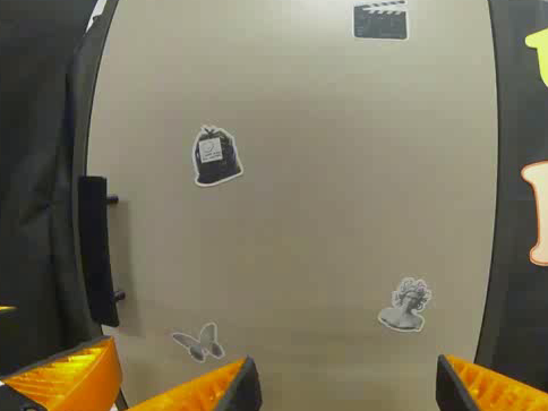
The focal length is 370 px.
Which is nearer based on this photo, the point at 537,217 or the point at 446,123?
the point at 446,123

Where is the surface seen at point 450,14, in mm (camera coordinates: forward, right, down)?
(248, 145, -192)

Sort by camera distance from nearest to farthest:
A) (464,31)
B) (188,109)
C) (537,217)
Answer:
(464,31), (188,109), (537,217)

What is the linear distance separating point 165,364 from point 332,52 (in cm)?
37.5

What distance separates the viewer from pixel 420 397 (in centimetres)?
27.5

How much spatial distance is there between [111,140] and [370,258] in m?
0.276

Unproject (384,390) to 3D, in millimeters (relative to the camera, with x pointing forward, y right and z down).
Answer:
(284, 93, 195)

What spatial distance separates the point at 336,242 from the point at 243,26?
0.777 feet

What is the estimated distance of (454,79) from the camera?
253 mm

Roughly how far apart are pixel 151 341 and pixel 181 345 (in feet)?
0.119

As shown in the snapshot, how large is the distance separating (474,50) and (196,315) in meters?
0.366

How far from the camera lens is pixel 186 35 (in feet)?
1.029

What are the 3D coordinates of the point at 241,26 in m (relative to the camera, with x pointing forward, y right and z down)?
(0.300, -0.038, -0.186)

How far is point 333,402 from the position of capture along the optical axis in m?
0.297

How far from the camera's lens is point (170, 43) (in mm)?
318

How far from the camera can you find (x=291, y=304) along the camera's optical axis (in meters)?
0.300

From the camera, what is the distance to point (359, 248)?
0.283 metres

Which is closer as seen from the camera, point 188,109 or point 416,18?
point 416,18

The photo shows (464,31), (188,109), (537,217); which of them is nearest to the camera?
(464,31)

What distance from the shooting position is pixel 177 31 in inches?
12.44

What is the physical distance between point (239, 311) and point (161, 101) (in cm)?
23.0

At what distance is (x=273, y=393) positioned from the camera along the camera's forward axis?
31.1 centimetres
